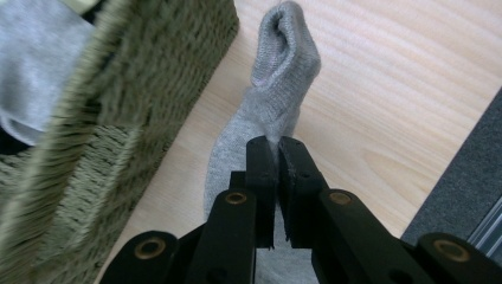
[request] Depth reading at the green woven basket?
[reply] about 0.107 metres
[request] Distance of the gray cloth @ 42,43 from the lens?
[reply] about 0.156 metres
